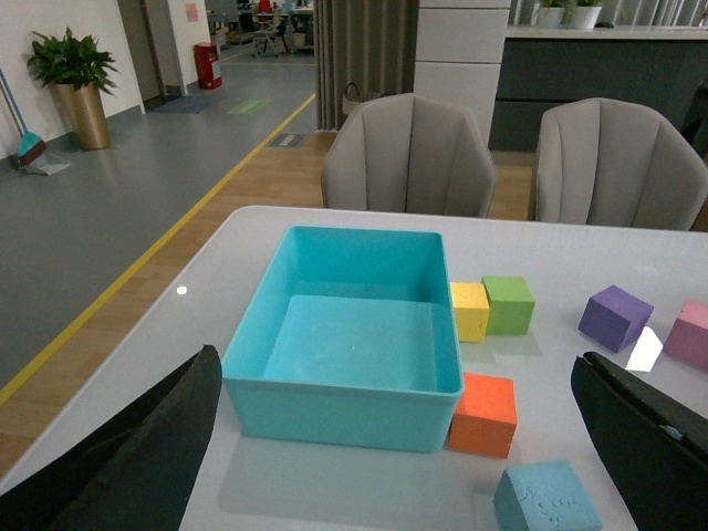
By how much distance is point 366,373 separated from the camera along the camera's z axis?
1.832ft

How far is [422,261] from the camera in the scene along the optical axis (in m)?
0.681

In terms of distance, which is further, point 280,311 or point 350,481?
point 280,311

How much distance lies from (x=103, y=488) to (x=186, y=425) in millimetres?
22

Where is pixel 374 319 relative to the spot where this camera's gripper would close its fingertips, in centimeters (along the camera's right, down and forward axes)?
(2.1, 4.9, 54.8)

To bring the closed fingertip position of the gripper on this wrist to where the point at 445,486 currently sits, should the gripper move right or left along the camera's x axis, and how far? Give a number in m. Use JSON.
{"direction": "right", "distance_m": 0.082}

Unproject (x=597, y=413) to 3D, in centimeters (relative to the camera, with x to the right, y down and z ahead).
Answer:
(5.1, 2.9, 9.1)

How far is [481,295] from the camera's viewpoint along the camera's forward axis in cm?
59.5

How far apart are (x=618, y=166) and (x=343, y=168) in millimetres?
631

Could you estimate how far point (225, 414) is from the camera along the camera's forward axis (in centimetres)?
50.9

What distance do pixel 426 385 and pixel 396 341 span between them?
0.088 m

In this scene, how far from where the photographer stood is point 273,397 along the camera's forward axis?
17.16 inches

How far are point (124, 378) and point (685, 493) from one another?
603mm

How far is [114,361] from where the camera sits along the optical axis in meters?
0.583

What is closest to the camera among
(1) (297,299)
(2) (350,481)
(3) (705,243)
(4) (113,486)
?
(4) (113,486)

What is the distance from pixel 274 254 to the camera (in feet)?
1.980

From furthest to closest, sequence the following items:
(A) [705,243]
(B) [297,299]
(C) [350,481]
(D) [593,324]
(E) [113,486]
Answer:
1. (A) [705,243]
2. (B) [297,299]
3. (D) [593,324]
4. (C) [350,481]
5. (E) [113,486]

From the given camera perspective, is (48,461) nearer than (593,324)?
Yes

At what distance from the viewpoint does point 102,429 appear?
7.2 cm

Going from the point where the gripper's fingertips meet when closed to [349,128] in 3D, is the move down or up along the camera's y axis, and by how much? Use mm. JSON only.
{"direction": "up", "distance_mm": 340}

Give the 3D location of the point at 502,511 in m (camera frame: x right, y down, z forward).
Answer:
(0.135, 0.217, 0.396)

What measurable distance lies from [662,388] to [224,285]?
0.638 meters

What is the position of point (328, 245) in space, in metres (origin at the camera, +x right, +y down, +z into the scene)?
(-0.040, -0.041, 0.686)

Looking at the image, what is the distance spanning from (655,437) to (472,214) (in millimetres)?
965

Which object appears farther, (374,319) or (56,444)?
(374,319)

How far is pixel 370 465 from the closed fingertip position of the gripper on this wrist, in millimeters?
396

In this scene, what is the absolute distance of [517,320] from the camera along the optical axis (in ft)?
1.977
